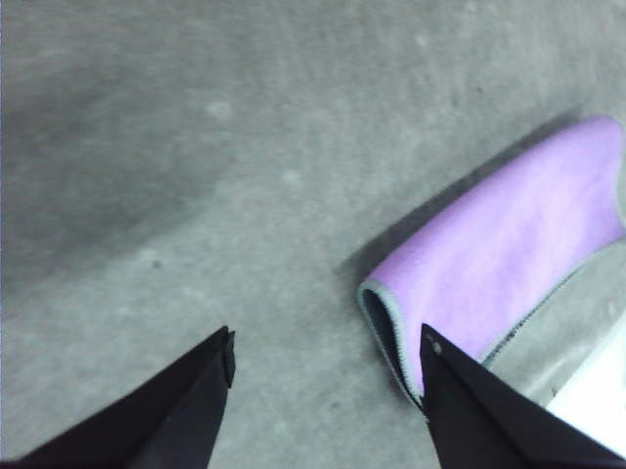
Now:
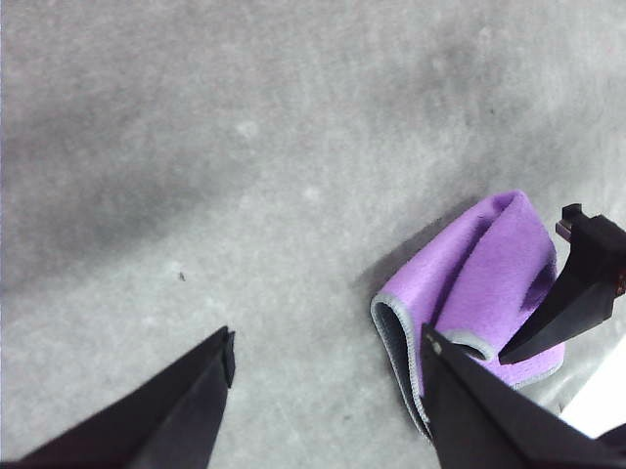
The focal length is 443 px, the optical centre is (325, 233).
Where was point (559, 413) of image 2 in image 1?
[553, 401]
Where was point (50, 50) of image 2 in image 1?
[7, 30]
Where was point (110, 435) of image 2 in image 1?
on the gripper
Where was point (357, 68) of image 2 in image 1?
[336, 46]
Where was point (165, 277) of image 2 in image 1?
[139, 265]
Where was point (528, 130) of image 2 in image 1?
[518, 108]
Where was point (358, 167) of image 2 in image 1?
[340, 149]
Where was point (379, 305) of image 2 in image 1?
[365, 292]
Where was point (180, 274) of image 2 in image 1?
[155, 261]
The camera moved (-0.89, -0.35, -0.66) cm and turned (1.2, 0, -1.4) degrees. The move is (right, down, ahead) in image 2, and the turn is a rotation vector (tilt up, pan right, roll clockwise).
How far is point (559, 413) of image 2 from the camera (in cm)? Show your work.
In image 1: (553, 401)
Lens distortion: small
Without the rotation = (553, 401) rotated by (-1.2, 0, 1.4) degrees = (551, 417)
Shift in x = 551 - 559 = -8 px, too small to triangulate
Depth ≈ 36.5 cm
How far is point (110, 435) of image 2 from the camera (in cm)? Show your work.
In image 1: it moves with the camera, so can't triangulate
Depth ≈ 7.4 cm
